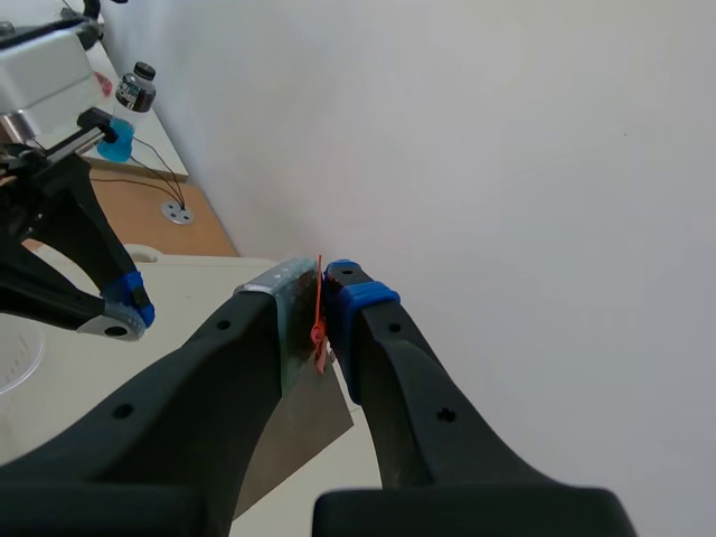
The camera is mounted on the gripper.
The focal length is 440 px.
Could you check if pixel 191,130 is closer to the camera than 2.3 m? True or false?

True

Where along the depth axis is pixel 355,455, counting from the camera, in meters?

0.503

